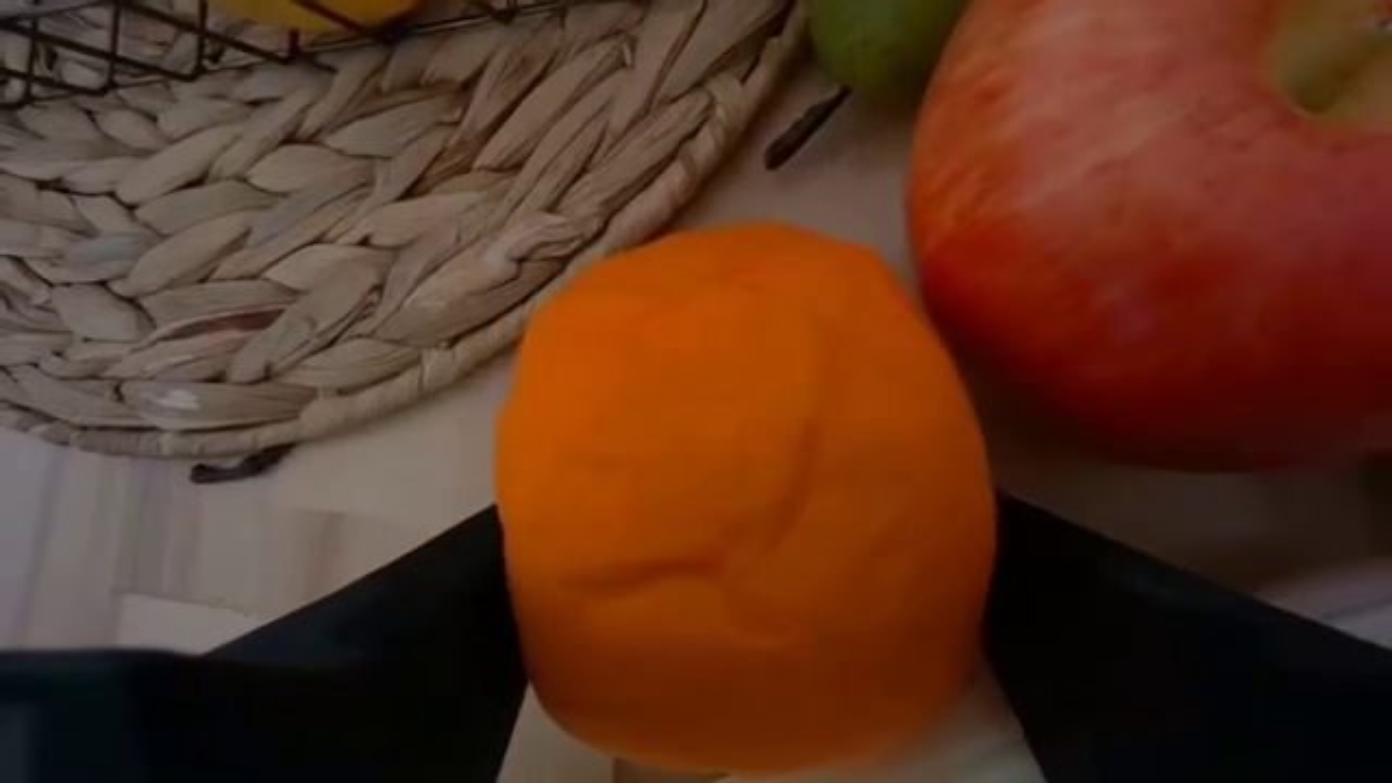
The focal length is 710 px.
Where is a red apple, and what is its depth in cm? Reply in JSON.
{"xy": [1153, 177], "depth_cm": 7.5}
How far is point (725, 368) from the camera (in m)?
0.079
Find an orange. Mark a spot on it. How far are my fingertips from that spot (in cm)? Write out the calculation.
Where the fingertips would meet: pixel (766, 521), depth ≈ 11.0 cm
Orange: pixel (747, 510), depth ≈ 7.6 cm
Forward = object depth − fingertip depth = 7.6 − 11.0 = -3.4 cm
Right of the fingertips ≈ -0.5 cm
Down from the fingertips ≈ -0.7 cm
Distance = √(forward² + right² + down²) = √((-3.4)² + (-0.5)² + (-0.7)²) = 3.5 cm
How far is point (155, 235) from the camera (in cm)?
17.7
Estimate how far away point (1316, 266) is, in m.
0.070
